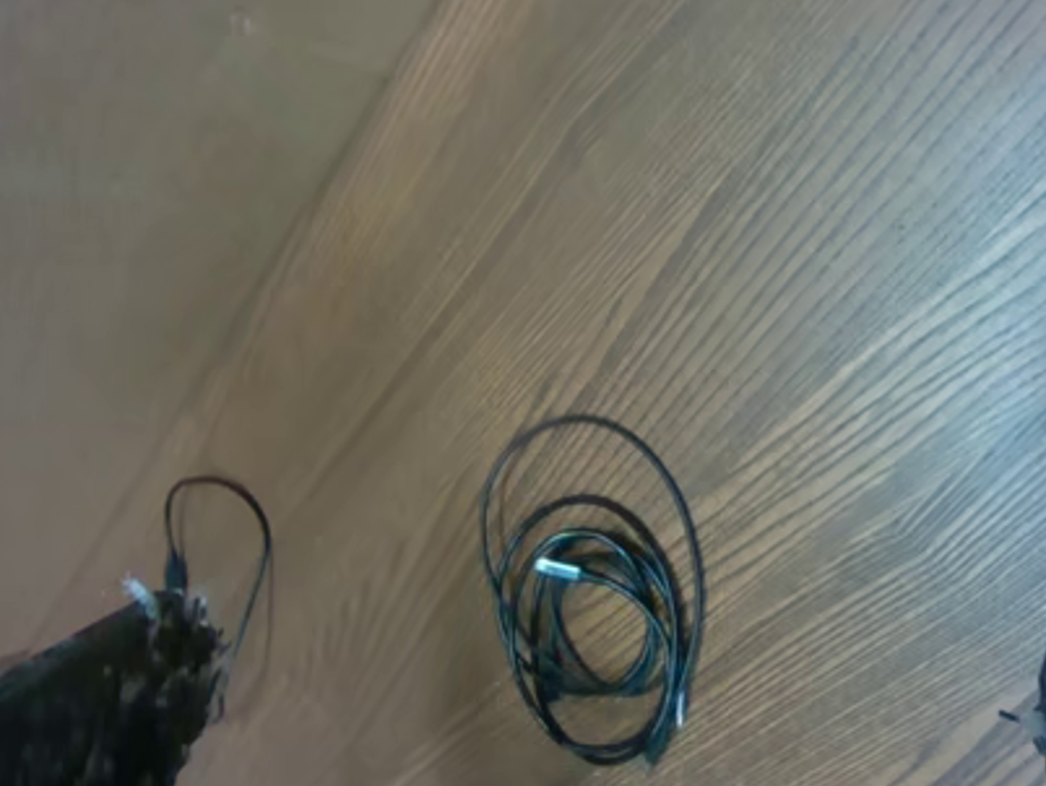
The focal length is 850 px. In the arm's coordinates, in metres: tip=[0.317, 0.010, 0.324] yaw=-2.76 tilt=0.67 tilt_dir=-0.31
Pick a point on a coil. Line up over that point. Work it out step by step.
Coil: pixel (589, 586)
Where the gripper would land: (1033, 400)
Gap right in the picture ≈ -0.249 m
Gap up in the picture ≈ -0.130 m
Picture right, in the arm's axes = (cos(yaw), sin(yaw)) = (cos(-2.76), sin(-2.76)) = (-0.928, -0.372)
Picture up, in the arm's axes = (-sin(yaw), cos(yaw)) = (0.372, -0.928)
Move = gap right * picture right + gap up * picture up = -0.249 * (-0.928, -0.372) + (-0.130) * (0.372, -0.928) = (0.183, 0.213) m
Target = tip + move = (0.317, 0.010) + (0.183, 0.213) = (0.500, 0.223) m
Length of the move = sqrt(0.183^2 + 0.213^2) = 0.281 m
Lined up before moving (within 0.02 m)? 0.281 >= 0.02, so no
